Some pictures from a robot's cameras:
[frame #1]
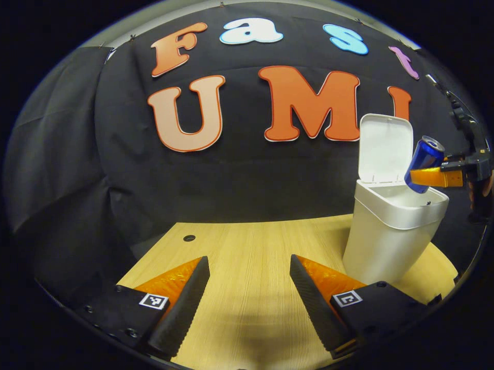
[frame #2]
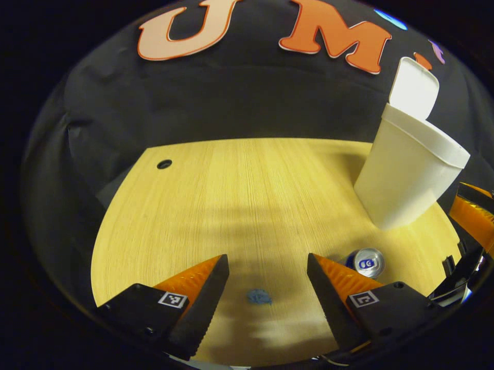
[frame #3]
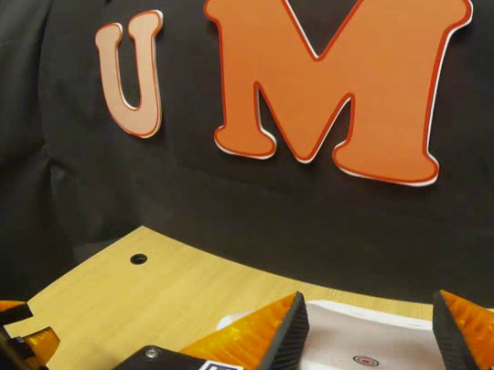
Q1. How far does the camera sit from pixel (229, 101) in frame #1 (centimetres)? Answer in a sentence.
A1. The depth is 29.5 cm.

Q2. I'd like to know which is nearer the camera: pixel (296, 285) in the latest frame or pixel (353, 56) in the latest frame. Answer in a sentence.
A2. Pixel (353, 56) in the latest frame is closest.

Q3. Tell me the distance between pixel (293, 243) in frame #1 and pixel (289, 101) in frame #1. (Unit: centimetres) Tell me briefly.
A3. Just about 33.1 cm.

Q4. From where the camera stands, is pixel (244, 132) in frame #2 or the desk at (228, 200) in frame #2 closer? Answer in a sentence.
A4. The desk at (228, 200) in frame #2 is closer to the camera.

